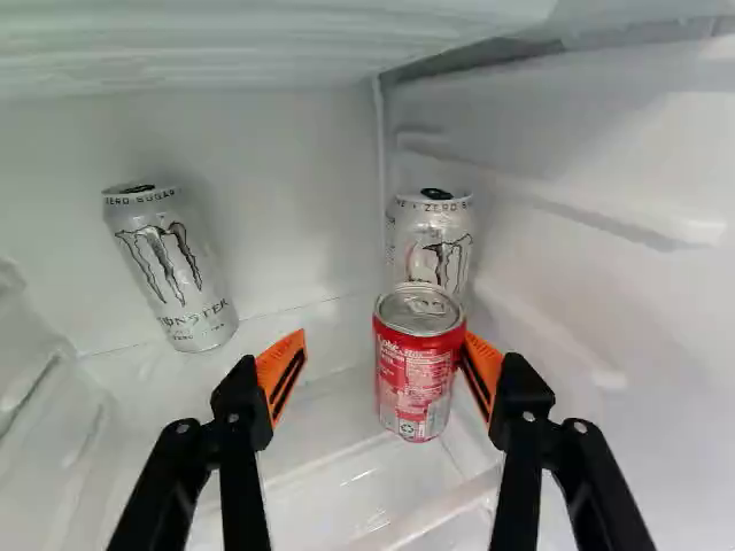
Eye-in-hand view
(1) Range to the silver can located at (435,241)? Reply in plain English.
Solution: Looks like 17.6cm.
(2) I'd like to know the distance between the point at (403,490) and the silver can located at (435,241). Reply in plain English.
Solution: approx 30.7cm
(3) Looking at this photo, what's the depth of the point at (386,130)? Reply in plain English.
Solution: The camera is 29.2cm from the point at (386,130).
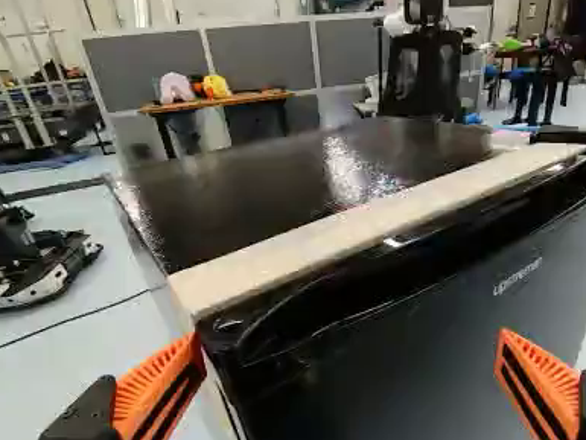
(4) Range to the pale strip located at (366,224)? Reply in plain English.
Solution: Looks like 24.7cm.
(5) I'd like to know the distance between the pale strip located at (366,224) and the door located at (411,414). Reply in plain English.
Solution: approx 14.3cm
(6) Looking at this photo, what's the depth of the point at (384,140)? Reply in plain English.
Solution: The camera is 47.5cm from the point at (384,140).
